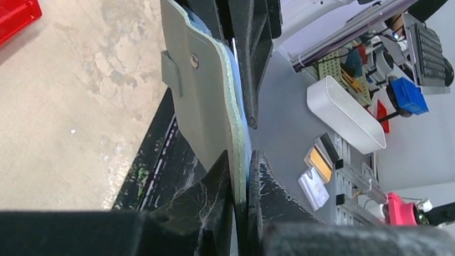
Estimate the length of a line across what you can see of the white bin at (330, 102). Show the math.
Real size: about 12.0 cm
Edge pixels: (334, 130), (359, 104)
Apparent size = sqrt((359 - 334)^2 + (130 - 104)^2) = 36 px
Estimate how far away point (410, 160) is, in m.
2.943
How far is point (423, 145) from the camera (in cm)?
292.6
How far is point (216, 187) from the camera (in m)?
0.097
